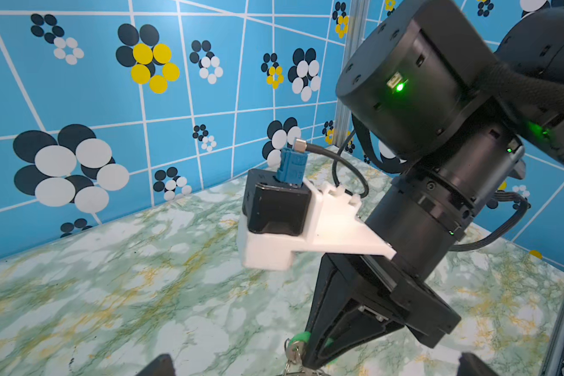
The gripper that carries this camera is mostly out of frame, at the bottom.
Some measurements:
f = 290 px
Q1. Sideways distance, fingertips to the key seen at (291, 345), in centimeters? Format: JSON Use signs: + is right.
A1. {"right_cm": -1.4}

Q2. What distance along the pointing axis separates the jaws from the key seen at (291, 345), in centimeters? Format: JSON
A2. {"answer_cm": 8.6}

